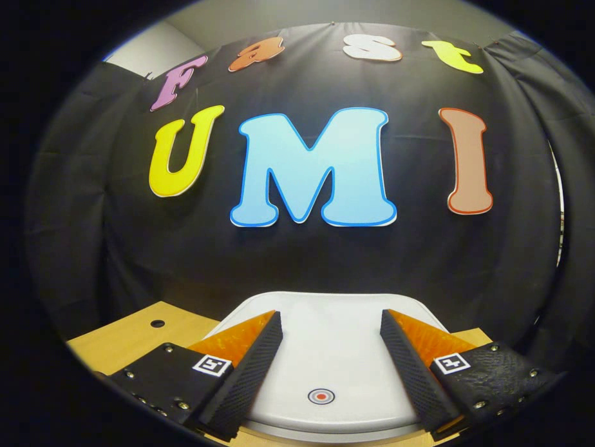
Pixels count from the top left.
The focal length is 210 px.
The camera sees the spot at pixel 422,255 at a depth of 14.8 in.
As the crow flies, the spot at pixel 277,85 to the spot at pixel 500,186 is 25.7 in.
From the lens, the spot at pixel 500,186 is about 12.2 in away.
The depth of the spot at pixel 307,99 is 15.9 in.
Ranking the spot at pixel 366,211 and the spot at pixel 277,85 by depth, the farther comes out as the spot at pixel 277,85.
Along the camera's viewing axis, the spot at pixel 433,197 is 13.8 in out.
The spot at pixel 310,112 has a depth from the camera of 15.8 in.
